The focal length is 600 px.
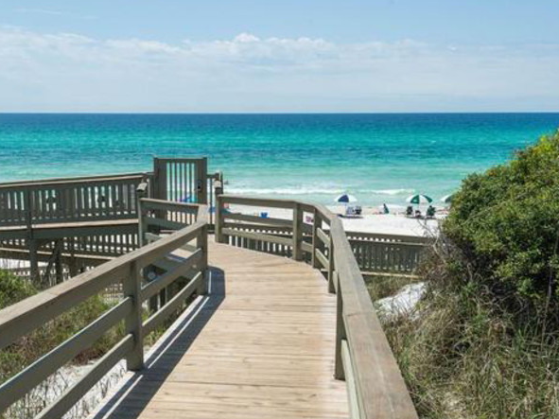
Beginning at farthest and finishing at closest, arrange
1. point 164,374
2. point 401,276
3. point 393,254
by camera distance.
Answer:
point 393,254, point 401,276, point 164,374

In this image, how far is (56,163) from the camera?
51.7 meters

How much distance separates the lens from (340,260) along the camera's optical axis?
4353 mm

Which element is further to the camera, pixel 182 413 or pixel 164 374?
pixel 164 374

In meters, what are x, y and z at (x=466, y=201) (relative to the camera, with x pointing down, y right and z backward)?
(-0.08, 1.99, -6.50)

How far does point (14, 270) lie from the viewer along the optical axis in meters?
10.5

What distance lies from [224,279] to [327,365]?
362 cm

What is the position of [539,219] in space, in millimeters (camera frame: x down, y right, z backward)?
(87, 2140, -5062)

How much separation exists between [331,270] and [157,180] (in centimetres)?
641

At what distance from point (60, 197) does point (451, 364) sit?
31.4 ft

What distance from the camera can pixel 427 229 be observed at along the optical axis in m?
6.77

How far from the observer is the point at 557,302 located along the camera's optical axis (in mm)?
4816

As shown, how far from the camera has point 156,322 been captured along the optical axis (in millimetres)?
5325

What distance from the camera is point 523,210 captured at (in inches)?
207

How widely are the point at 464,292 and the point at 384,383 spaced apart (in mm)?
3961

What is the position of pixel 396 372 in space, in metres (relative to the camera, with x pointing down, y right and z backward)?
(0.57, 0.41, -2.12)

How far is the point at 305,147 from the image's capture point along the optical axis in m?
66.7

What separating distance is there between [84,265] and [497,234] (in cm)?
1024

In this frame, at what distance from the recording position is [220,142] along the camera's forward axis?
72882 mm

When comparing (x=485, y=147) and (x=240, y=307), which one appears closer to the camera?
(x=240, y=307)

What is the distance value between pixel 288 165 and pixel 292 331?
4638cm

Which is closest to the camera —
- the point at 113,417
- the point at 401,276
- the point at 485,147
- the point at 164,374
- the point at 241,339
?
the point at 113,417

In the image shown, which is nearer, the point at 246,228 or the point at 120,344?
the point at 120,344
